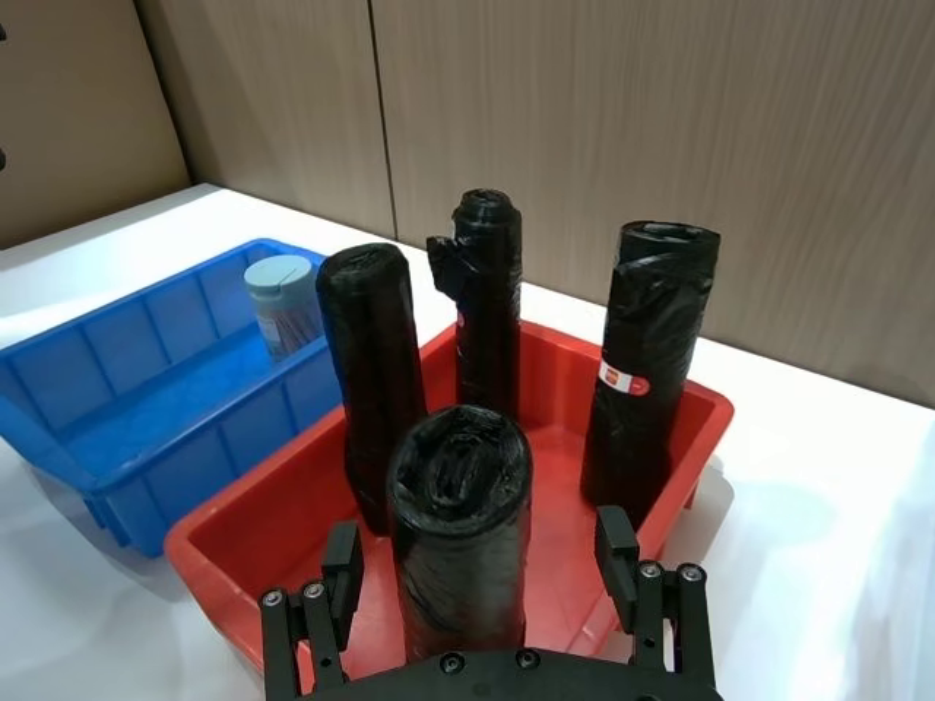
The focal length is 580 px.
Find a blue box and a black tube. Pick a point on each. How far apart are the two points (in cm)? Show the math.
Blue box: at (88, 395), depth ≈ 41.8 cm
Black tube: at (460, 511), depth ≈ 14.5 cm
Offset across the image ≈ 27.5 cm
Depth offset = 41.8 − 14.5 = 27.3 cm
Straight-line distance = √(offset across the image² + depth offset²) = √(27.5² + 27.3²) = 38.7 cm
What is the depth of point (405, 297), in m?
0.26
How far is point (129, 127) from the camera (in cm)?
74.7
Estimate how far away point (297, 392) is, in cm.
36.5
